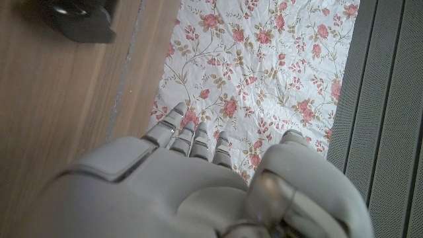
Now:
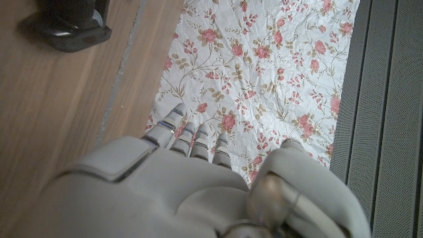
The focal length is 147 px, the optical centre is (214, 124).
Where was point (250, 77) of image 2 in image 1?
[251, 62]
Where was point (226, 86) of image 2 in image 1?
[227, 73]
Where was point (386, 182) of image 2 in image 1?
[384, 166]
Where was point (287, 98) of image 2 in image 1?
[288, 84]
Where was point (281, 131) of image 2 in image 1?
[281, 116]
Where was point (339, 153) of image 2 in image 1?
[339, 139]
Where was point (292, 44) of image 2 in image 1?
[294, 28]
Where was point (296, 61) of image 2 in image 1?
[298, 46]
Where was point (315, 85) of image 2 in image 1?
[316, 70]
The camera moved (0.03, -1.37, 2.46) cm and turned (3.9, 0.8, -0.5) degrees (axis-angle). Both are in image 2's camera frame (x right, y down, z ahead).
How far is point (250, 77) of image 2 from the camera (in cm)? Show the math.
Same point in image 1: (251, 62)
Lens distortion: small, but non-square pixels can throw off triangulation
Estimated depth ≈ 61.9 cm
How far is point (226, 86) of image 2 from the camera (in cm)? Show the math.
Same point in image 1: (227, 73)
Lens distortion: small
Without the rotation = (227, 73) rotated by (-3.9, -0.8, 0.5) degrees = (225, 84)
Parallax in y = 84 − 86 = -2 px, too small to triangulate
Estimated depth ≈ 59.6 cm
